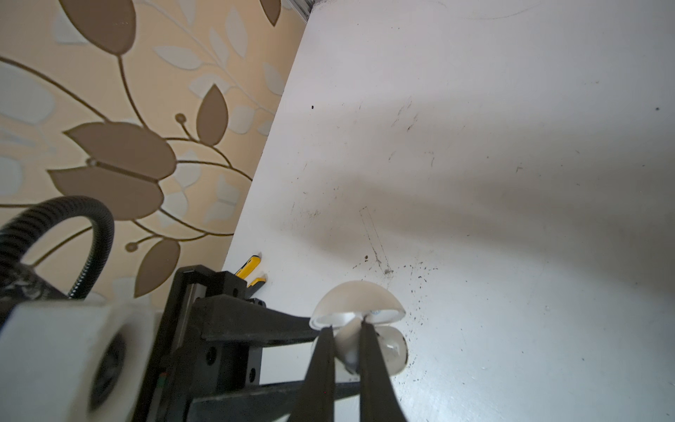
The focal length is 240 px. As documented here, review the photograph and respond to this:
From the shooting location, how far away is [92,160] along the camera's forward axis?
365 mm

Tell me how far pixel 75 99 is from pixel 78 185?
0.381 ft

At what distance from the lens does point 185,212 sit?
0.474m

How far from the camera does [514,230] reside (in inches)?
8.34

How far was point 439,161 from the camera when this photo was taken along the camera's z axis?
10.54 inches

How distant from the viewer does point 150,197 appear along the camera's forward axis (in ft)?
1.404

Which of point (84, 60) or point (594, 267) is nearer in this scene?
point (594, 267)

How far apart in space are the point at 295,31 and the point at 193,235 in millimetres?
503

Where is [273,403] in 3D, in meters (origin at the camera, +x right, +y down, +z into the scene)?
(-0.034, 0.087, 0.110)

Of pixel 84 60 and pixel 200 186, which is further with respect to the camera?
pixel 200 186

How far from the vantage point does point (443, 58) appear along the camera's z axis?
0.298 m

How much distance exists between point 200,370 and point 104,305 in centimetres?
7.6

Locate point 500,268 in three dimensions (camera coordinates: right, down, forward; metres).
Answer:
(0.137, 0.053, 0.211)

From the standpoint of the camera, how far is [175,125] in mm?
434

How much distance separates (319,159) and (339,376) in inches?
12.32

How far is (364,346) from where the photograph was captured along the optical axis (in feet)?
0.260

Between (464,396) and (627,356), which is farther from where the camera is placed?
(464,396)
